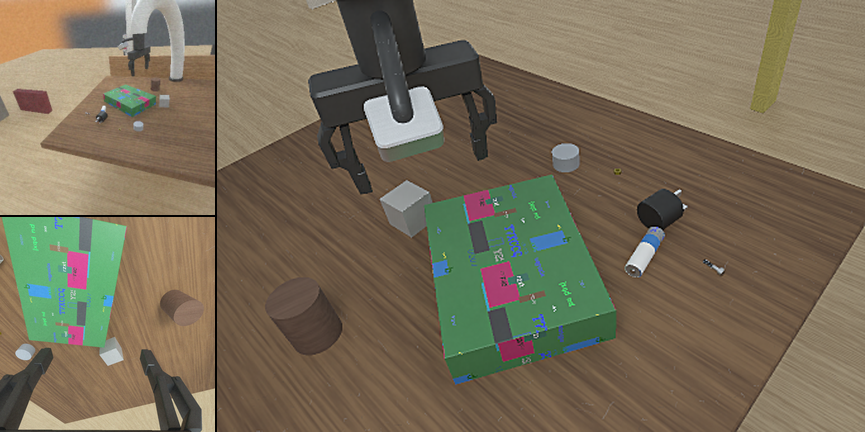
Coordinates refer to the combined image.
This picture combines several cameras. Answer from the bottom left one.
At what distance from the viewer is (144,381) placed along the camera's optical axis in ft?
1.466

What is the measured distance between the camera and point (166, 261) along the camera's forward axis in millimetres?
243

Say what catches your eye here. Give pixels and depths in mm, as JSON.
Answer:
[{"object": "cap", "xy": [25, 352], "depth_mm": 326}, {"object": "cube", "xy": [111, 352], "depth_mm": 303}, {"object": "cylinder", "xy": [181, 307], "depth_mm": 223}, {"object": "box", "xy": [65, 275], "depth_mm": 205}]

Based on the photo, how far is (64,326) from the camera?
257 millimetres

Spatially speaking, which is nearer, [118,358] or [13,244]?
[13,244]

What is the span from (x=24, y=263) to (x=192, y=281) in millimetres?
325

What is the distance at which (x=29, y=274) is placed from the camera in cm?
20.3

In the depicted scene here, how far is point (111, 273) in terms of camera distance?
0.205 metres

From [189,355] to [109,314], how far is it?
31.4 cm

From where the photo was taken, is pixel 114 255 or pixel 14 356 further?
pixel 14 356

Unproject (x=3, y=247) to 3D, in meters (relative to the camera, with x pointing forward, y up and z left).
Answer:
(0.224, 0.142, 0.192)

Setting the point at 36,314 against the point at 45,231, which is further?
the point at 36,314

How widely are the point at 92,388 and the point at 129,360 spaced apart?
0.195m

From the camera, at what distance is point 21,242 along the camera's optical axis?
0.180 meters

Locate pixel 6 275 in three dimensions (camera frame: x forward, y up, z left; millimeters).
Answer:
(250, 100, 207)

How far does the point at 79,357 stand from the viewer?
37.6 cm

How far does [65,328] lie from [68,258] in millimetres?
135

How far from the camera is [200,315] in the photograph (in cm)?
23.3
